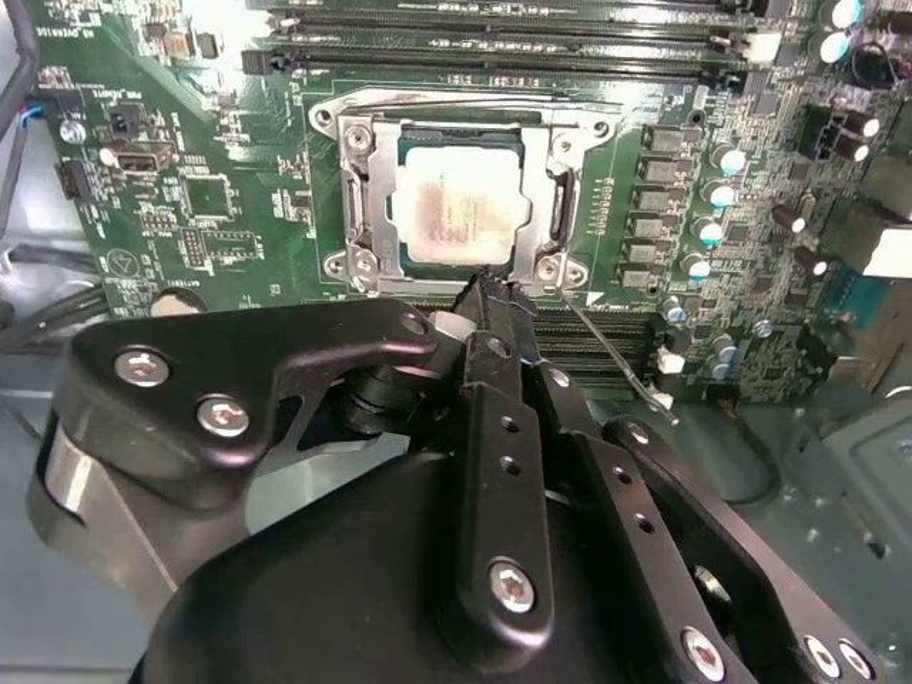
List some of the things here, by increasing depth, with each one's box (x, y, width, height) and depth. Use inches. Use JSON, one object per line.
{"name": "green motherboard", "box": [30, 0, 873, 402], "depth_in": 7.7}
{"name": "black cable", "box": [718, 402, 66, 105], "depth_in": 8.4}
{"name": "black cable", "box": [7, 244, 90, 30], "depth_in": 9.3}
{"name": "black cable", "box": [3, 336, 63, 20], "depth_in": 10.2}

